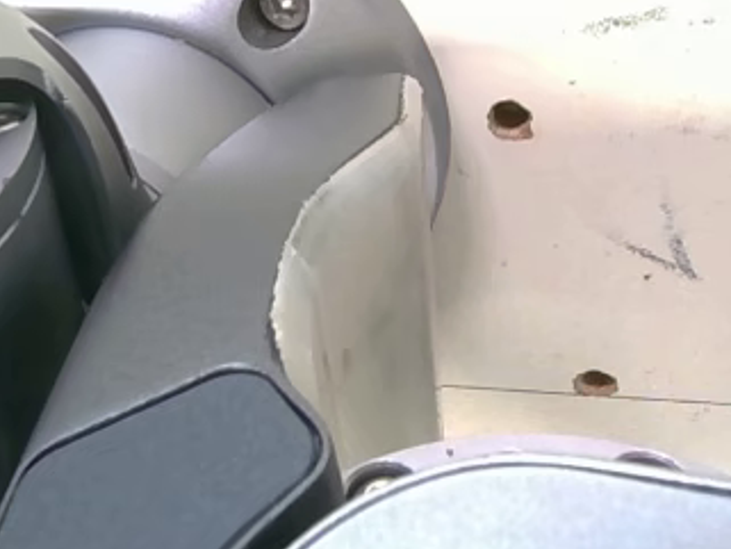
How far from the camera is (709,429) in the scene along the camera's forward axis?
20.6cm

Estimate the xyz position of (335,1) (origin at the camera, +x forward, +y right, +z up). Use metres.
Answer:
(0.151, -0.005, 0.048)

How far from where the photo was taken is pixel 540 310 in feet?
0.649

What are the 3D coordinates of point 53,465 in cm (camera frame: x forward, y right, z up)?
(7.3, -2.4, -1.5)

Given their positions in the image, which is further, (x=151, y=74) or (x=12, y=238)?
(x=151, y=74)

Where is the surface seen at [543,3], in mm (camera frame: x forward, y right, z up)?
(154, 32, 48)

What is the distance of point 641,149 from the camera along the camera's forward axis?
0.166 metres

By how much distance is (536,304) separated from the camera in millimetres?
197

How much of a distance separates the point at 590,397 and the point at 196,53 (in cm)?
12.1

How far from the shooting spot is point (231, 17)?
0.149m

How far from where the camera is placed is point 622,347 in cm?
19.8

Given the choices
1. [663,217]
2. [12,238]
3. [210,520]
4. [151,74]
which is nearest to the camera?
[210,520]

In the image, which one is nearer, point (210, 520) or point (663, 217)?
point (210, 520)

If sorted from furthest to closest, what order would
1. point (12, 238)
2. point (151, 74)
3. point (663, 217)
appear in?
1. point (663, 217)
2. point (151, 74)
3. point (12, 238)

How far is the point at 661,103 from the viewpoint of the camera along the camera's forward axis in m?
0.159

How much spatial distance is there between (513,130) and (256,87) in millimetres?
51

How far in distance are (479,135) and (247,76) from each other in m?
0.049

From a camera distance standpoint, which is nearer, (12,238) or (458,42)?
(12,238)

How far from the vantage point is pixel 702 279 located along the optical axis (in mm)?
181

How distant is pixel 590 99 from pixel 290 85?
5.6 centimetres

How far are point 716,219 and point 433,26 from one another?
6.7 cm

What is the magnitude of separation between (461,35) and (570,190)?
3.9 cm

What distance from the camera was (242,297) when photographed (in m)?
0.083
